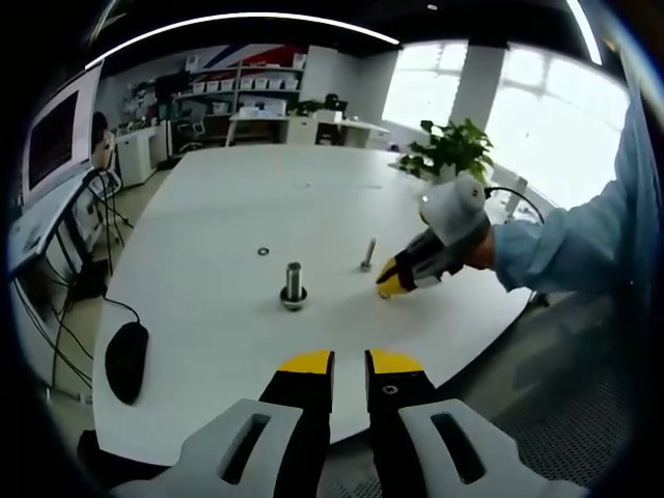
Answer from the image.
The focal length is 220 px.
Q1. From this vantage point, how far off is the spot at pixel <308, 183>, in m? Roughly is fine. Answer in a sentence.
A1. The estimated depth of the spot at pixel <308, 183> from the camera is 0.64 m.

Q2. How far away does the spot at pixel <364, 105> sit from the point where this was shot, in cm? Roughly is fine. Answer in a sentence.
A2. Relative to the camera, the spot at pixel <364, 105> sits at a depth of 413 cm.

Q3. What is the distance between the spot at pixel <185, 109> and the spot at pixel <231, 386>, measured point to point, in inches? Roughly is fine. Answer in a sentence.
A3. The segment joining the spot at pixel <185, 109> and the spot at pixel <231, 386> has a length of 222 in.

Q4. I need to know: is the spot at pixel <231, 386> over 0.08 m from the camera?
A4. Yes.

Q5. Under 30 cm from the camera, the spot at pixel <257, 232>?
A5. No.

